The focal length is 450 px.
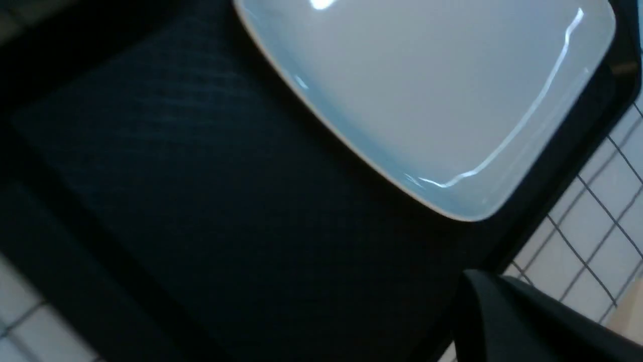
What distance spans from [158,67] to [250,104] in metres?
0.05

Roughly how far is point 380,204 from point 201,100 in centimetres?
12.6

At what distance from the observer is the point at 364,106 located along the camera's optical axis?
0.969 ft

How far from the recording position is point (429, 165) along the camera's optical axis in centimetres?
30.6

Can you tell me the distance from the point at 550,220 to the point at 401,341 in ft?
0.48

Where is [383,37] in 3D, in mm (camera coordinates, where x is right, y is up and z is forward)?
(41, 102, 310)

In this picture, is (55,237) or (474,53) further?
(474,53)

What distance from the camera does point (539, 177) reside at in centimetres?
33.6

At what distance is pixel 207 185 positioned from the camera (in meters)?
0.26

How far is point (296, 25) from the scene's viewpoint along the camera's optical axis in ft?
0.92

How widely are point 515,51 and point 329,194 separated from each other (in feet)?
0.62

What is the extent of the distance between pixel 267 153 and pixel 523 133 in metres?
0.19

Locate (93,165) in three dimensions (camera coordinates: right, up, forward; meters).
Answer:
(-0.121, 0.011, 0.240)

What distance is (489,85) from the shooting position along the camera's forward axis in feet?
1.10

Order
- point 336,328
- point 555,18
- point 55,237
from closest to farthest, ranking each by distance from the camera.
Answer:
point 55,237 → point 336,328 → point 555,18

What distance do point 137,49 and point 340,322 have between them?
19.5cm

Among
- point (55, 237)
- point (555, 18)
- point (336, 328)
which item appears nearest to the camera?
point (55, 237)

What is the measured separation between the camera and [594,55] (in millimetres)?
367

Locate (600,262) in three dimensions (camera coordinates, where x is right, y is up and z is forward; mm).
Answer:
(211, -58, 348)

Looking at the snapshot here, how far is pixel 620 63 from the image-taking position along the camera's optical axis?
0.38 metres

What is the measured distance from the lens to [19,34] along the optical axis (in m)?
0.23

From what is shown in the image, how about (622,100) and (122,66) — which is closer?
(122,66)

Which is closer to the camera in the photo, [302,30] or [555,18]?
[302,30]
